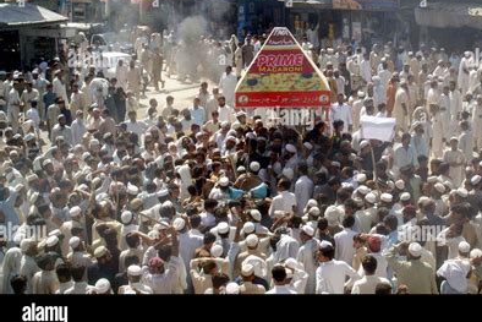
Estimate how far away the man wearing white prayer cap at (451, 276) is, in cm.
574.6
